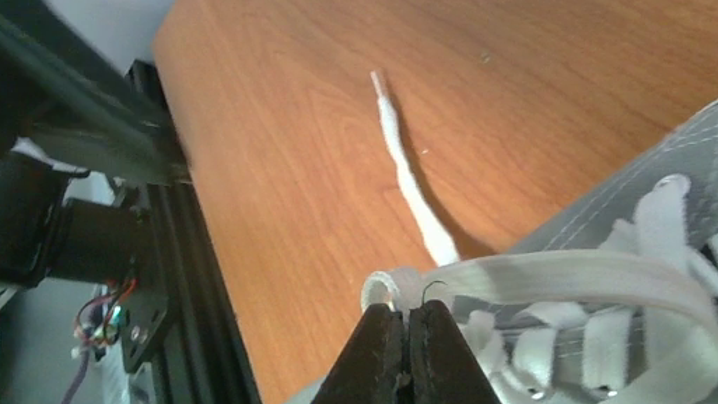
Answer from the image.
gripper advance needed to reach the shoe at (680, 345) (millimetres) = 6
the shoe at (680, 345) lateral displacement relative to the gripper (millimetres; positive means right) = 53
